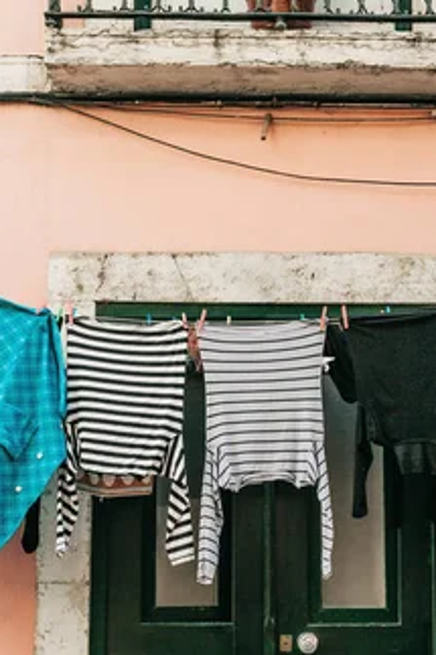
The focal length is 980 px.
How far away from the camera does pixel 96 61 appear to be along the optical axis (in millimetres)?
4219

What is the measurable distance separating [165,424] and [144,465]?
172 mm

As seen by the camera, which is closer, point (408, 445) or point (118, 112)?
point (408, 445)

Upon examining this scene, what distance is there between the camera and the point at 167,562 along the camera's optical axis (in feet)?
13.7

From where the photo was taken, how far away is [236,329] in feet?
12.4

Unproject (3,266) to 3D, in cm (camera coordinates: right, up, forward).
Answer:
(-93, 26, 432)

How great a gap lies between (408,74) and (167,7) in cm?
119

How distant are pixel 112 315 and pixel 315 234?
952 mm

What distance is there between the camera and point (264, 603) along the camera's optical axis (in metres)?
4.06

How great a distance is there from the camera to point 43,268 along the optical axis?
14.2 ft

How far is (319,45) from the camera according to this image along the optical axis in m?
4.23

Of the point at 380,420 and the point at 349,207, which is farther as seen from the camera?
the point at 349,207

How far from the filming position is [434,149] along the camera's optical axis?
441cm

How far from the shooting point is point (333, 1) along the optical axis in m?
4.68

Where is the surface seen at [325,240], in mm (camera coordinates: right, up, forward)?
(471, 378, 4326)

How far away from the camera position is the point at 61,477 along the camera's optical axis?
12.3ft

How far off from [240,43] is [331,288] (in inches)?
43.2

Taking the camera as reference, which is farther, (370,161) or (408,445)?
(370,161)

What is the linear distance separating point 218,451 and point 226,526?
0.57 m

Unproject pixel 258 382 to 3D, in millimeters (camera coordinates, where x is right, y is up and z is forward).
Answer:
(156, -211, 3755)

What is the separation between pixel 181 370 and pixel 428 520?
131 centimetres
